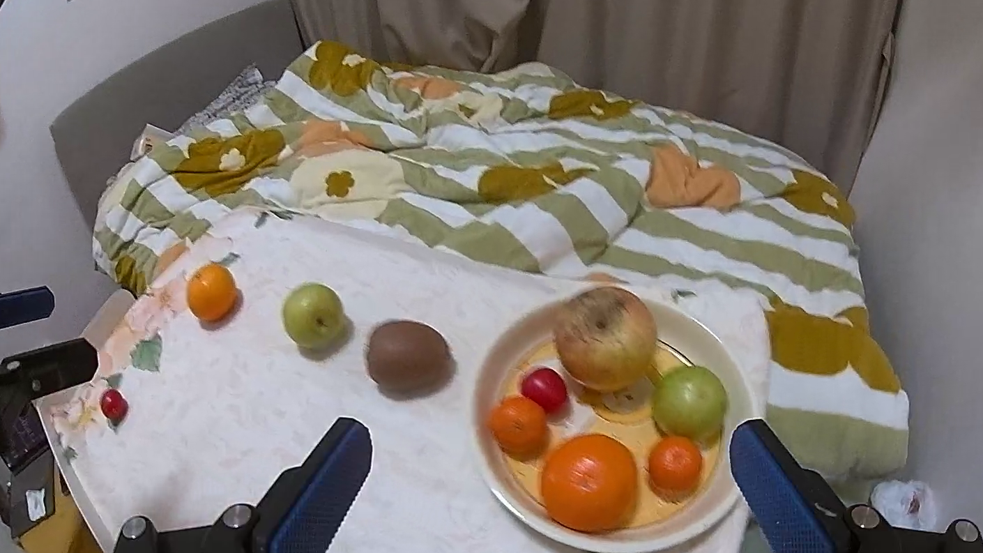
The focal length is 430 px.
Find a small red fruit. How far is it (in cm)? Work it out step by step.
Location: (540, 385)
Edges: (527, 374), (565, 402)
Span in pixels = √((565 − 527)² + (402 − 374)²) = 47 px
Actual span ≈ 3.2 cm
Distance from the camera = focal length × actual span ÷ span in pixels = 430 × 3.2 ÷ 47 = 29.3 cm
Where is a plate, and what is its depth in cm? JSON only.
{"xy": [684, 335], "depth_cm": 32.5}
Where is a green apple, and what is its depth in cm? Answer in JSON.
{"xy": [311, 307], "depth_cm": 30.1}
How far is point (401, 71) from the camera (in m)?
1.198
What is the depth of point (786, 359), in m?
0.468
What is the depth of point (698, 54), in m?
1.093
